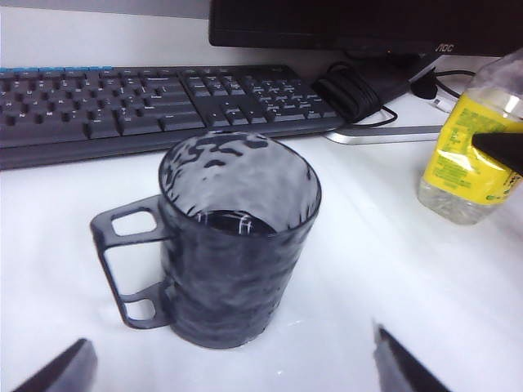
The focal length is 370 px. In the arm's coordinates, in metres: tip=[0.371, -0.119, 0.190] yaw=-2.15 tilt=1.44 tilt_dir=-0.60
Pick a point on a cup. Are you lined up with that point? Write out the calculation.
Cup: at (234, 245)
Spot straight below the gripper: below the image
Gap right in the image ≈ -0.002 m
Gap up in the image ≈ 0.054 m
Image right, in the arm's axes = (cos(yaw), sin(yaw)) = (cos(-2.15), sin(-2.15)) = (-0.547, -0.837)
Image up, in the arm's axes = (-sin(yaw), cos(yaw)) = (0.837, -0.547)
Move = gap right × image right + gap up × image up = -0.002 × (-0.547, -0.837) + 0.054 × (0.837, -0.547) = (0.046, -0.028) m
Goal = tip + move = (0.371, -0.119) + (0.046, -0.028) = (0.417, -0.147) m
Distance to move = √(0.046² + (-0.028)²) = 0.054 m
Lined up (within 0.02 m)? 0.054 ≥ 0.02, so no
